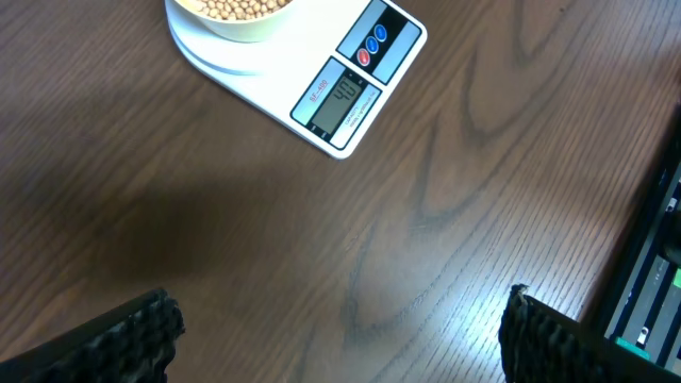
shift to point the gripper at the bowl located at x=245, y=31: left: 7.1 cm / up: 6.7 cm
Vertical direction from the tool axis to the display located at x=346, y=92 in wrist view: up
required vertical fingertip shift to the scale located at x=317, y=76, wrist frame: up: 3.1 cm
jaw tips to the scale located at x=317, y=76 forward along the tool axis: 24.4 cm
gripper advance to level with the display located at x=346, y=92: 24.1 cm
